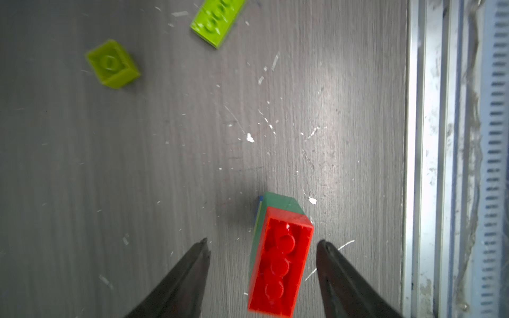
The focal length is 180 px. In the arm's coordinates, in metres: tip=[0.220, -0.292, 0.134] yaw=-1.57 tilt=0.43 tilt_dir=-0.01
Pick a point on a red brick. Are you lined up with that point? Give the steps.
Red brick: pixel (281, 264)
Where the gripper would land: (258, 230)
Offset right in the image ~ 0.014 m
Offset up in the image ~ -0.018 m
Image right, in the arm's axes = (cos(yaw), sin(yaw)) = (cos(-1.57), sin(-1.57)) = (0.001, -1.000)
Image up, in the arm's axes = (-sin(yaw), cos(yaw)) = (1.000, 0.001)
Move = offset right * image right + offset up * image up = 0.014 * (0.001, -1.000) + (-0.018) * (1.000, 0.001) = (-0.018, -0.014) m
Goal = tip + move = (0.220, -0.292) + (-0.018, -0.014) = (0.202, -0.306) m
Length of the move = sqrt((-0.018)**2 + (-0.014)**2) = 0.023 m
Lined up (within 0.02 m)? 0.023 >= 0.02, so no
